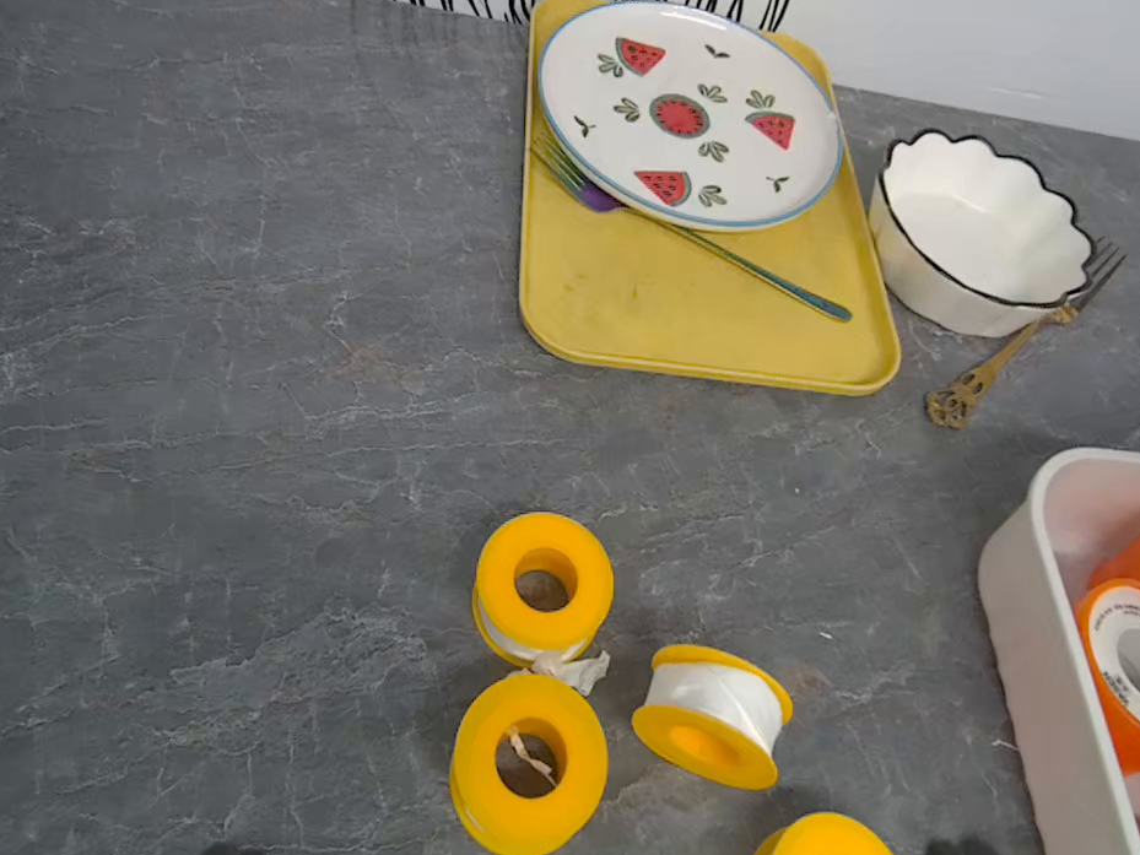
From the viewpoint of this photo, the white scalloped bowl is 54.7 centimeters away.
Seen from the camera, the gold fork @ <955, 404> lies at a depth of 47.6 centimeters.
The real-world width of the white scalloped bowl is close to 13.4 centimeters.
